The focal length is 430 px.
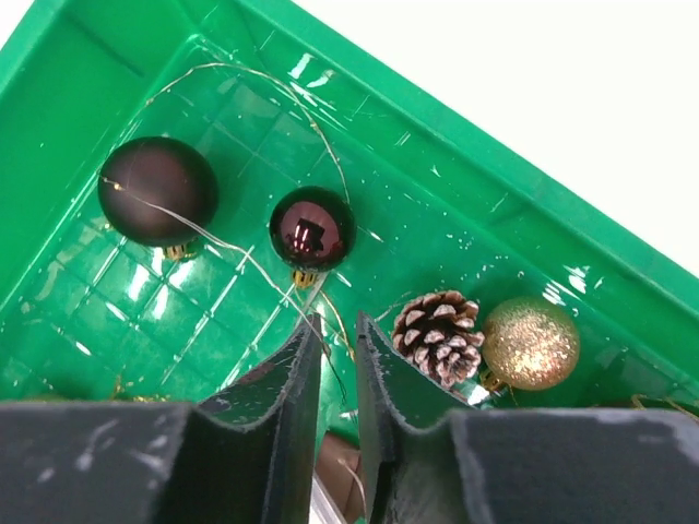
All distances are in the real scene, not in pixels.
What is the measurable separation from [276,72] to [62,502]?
0.616 ft

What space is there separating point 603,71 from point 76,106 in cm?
23.7

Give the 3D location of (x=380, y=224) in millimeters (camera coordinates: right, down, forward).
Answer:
(14, -19, 199)

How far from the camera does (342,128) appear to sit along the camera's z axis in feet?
0.64

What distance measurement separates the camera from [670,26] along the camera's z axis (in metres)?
0.20

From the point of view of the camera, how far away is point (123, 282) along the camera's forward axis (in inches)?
8.18

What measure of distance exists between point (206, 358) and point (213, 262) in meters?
0.05

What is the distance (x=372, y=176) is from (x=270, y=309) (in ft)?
0.26

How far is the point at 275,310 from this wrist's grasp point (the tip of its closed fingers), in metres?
0.06

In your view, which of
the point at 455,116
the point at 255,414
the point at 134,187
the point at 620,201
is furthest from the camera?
the point at 620,201

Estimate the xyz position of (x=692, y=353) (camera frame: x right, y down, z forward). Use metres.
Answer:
(0.130, 0.033, 0.160)

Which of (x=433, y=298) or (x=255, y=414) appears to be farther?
(x=433, y=298)

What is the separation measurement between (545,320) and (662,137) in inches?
4.36

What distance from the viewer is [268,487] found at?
57 millimetres

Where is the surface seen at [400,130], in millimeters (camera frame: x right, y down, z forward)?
(19, -49, 156)

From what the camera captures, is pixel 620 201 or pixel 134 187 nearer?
pixel 134 187

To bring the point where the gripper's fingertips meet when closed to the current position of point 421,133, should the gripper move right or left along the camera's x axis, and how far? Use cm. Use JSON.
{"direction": "right", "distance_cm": 2.8}

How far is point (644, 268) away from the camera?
0.441 ft

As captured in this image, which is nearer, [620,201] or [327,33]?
[327,33]

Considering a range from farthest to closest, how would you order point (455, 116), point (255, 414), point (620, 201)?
1. point (620, 201)
2. point (455, 116)
3. point (255, 414)

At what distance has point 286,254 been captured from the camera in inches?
7.00

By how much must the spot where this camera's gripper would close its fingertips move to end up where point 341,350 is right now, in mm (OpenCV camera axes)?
(0, 19, 50)

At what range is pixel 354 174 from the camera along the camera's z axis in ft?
0.66

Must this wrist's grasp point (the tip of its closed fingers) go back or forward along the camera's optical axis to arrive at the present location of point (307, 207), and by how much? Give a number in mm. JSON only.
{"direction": "forward", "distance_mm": 23}

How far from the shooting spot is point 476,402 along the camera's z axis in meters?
0.19

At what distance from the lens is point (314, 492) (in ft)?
0.62

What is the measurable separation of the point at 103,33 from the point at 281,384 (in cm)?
16.9
